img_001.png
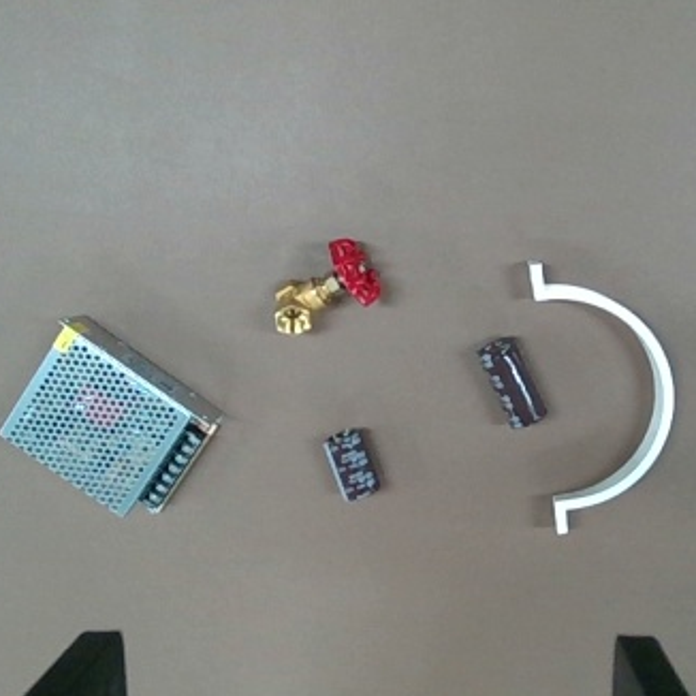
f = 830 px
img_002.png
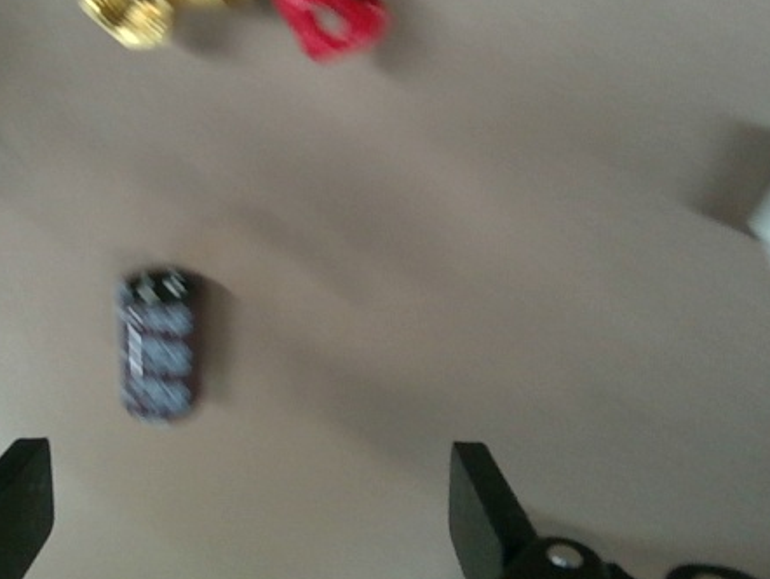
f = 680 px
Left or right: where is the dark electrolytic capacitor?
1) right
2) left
2
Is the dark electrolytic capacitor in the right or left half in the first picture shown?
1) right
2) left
1
